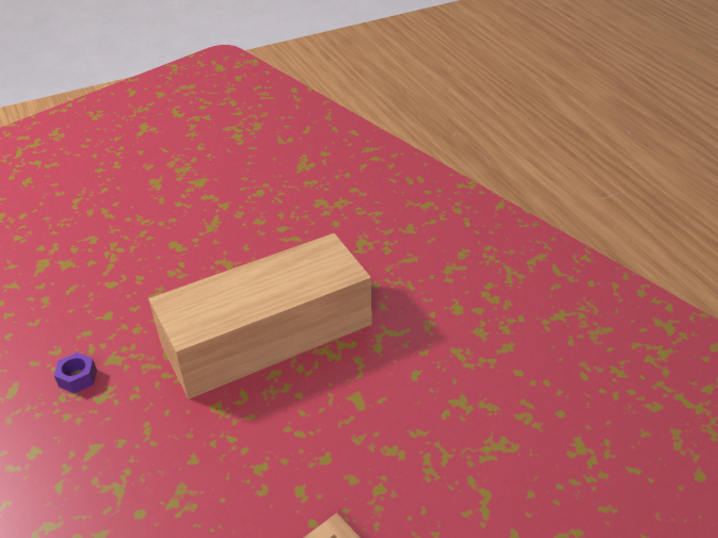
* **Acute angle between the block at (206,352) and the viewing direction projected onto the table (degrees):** 63°
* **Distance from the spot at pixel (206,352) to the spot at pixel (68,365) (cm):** 7.3 cm
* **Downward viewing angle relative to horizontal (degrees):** 42°
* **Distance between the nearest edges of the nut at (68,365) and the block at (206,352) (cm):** 3.2 cm
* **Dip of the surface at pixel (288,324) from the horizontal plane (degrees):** 90°
